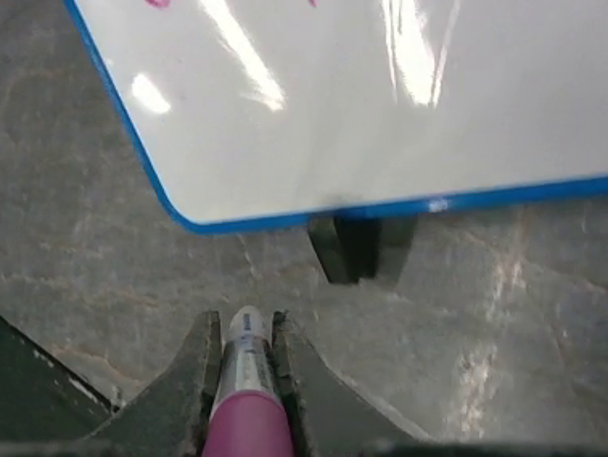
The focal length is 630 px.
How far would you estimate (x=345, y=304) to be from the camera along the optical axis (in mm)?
262

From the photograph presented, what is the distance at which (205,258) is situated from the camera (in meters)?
0.318

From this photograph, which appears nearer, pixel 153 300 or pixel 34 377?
pixel 153 300

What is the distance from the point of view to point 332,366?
26.2 centimetres

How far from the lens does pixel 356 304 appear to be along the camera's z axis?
259 millimetres

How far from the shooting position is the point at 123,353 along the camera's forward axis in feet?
1.145

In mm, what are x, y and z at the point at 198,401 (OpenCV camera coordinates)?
(-16, 26, 92)

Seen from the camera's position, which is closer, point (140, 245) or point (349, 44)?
point (349, 44)

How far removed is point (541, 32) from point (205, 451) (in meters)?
0.148

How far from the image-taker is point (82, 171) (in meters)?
0.398

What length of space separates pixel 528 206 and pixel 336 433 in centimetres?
16.3

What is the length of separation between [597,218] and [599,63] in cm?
5.7

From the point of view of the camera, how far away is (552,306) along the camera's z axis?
0.698ft

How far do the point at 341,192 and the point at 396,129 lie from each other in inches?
1.39

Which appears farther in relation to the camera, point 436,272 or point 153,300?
point 153,300

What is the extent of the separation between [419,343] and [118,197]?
0.694 feet

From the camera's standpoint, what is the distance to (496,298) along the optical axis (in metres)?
0.224

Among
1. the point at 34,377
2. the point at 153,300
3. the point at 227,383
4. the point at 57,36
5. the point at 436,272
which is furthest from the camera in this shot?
the point at 57,36

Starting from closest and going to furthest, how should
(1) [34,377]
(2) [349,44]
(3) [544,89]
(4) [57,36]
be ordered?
1. (3) [544,89]
2. (2) [349,44]
3. (1) [34,377]
4. (4) [57,36]

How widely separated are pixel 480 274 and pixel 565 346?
0.122 ft

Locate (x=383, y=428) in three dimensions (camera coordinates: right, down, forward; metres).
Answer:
(0.011, 0.027, 0.084)

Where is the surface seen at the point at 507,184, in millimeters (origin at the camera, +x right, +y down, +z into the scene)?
(63, -14, 200)

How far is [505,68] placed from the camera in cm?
18.4
